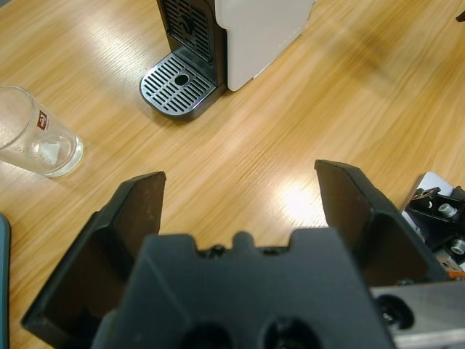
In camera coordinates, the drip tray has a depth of 279 millimetres.
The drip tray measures 88 millimetres across.
